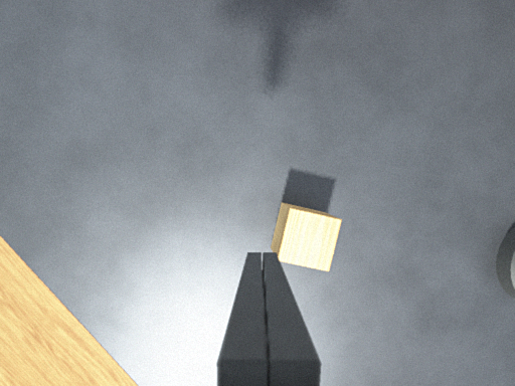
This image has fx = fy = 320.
[request] Horizontal and vertical move so the jaws point at point (x=505, y=125)?
[reply] 9.5 in to the right, 2.4 in up
[request] Relative to the gripper, is point (x=311, y=162) on the left?
[reply] No
[request] Determine if the block at (x=305, y=236) is positioned left of the end effector.
[reply] No
[request] Camera distance of the block at (x=305, y=236)?
[reply] 10.1 in
[request] Which way is point (x=512, y=203) from the gripper, left or right?
[reply] Right
[request] Could you estimate how far point (x=311, y=162) is from the camera?
[reply] 11.7 in
[request] How far does the hand have to reach forward to get level with point (x=505, y=125)?
[reply] 7.3 in
